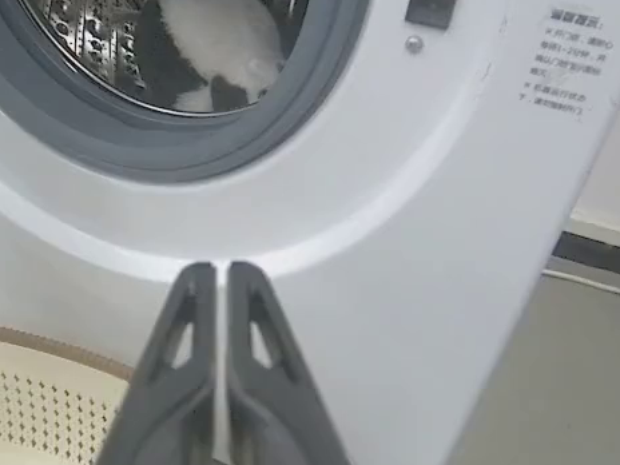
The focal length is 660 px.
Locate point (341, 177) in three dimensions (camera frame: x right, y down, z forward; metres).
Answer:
(0.017, -0.034, 0.417)

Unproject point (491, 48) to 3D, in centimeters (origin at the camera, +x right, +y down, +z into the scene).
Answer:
(8.6, -9.0, 33.8)

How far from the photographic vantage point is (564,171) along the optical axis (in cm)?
35.1

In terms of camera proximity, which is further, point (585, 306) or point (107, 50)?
point (585, 306)

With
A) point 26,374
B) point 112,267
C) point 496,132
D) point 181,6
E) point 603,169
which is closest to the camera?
point 496,132

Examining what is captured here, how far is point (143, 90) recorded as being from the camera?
62.5 centimetres

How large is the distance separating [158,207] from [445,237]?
0.212m

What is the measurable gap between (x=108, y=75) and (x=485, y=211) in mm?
373

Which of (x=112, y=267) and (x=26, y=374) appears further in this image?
(x=26, y=374)

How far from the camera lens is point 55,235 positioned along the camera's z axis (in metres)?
0.525

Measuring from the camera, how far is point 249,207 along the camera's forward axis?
45.5cm

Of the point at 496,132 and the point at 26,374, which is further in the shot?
the point at 26,374

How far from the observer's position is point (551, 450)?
2.421 ft

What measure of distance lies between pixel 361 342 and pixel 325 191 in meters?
0.113

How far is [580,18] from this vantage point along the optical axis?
1.018ft

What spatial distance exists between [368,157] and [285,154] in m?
0.054

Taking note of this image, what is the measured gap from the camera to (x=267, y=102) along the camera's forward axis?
40.2 centimetres

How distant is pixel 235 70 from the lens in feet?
2.052

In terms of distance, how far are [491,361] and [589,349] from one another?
0.493 meters

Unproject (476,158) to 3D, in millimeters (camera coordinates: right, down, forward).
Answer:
(85, -39, 362)

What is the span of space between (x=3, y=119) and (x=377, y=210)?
0.306m

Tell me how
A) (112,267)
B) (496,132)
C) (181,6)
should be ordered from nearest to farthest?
(496,132)
(112,267)
(181,6)

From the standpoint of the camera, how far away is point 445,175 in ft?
1.225
